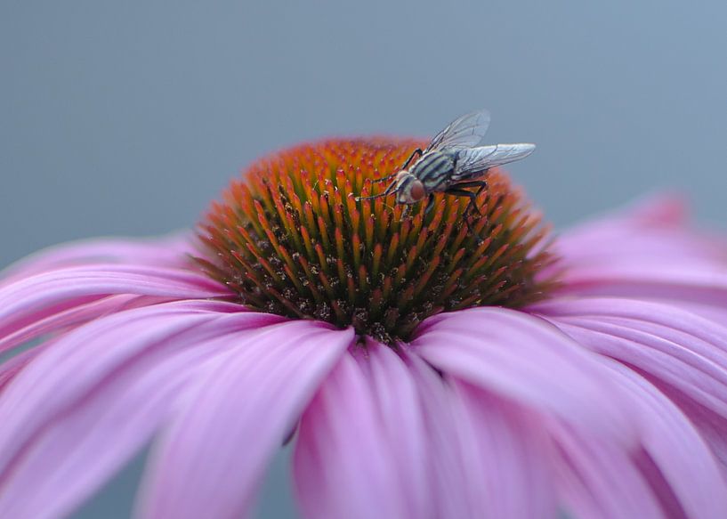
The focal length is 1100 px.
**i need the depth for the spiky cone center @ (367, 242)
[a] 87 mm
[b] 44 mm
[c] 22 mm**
[a] 87 mm

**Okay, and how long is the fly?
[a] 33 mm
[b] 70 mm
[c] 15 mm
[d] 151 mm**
[c] 15 mm

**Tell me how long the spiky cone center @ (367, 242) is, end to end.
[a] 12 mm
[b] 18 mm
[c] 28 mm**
[c] 28 mm

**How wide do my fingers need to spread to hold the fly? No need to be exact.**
7 mm

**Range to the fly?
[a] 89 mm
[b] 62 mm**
[a] 89 mm

